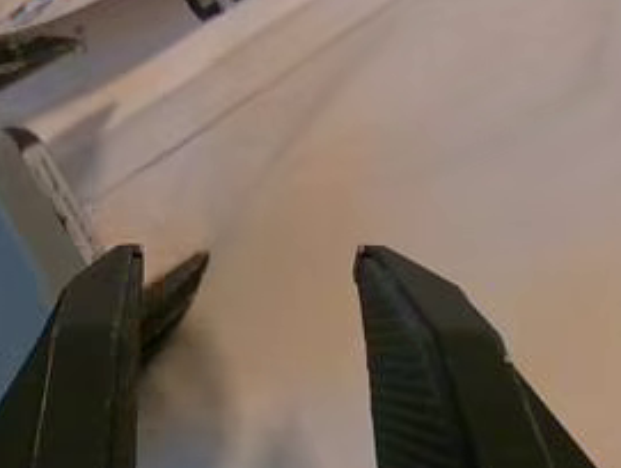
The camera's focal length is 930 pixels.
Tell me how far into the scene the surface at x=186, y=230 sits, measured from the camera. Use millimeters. Approximately 246 millimeters.
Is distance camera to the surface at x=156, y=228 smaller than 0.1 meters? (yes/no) No.
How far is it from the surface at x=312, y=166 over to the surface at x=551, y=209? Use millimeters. That's roughly 65 millimeters.
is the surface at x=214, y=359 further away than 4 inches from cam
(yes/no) Yes.
